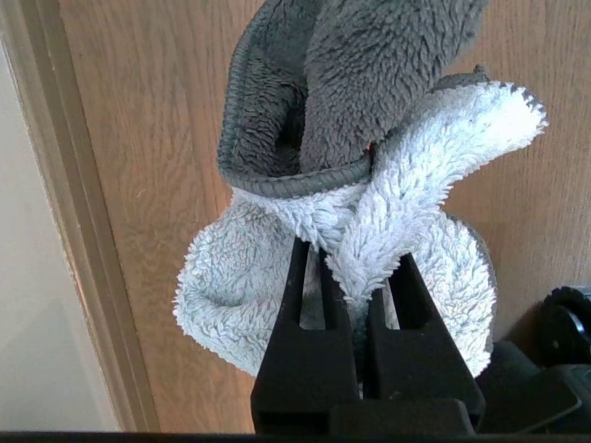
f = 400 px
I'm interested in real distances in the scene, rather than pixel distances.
distance from the spot at [32, 60] to the spot at [116, 344] is roughly 341 millimeters
Measured from the camera, the spot at [137, 44] is 425 millimeters away.
Of the spot at [32, 60] and the spot at [103, 196], the one sitting further away is the spot at [103, 196].
The spot at [161, 31] lies at a distance from the spot at [73, 206] of about 204 millimeters.
The spot at [514, 373] is at a depth of 420 millimeters.
The spot at [161, 31] appears at a camera distance of 420 millimeters.
The direct distance between the spot at [514, 373] and the spot at [137, 44] works out to 529 millimeters.
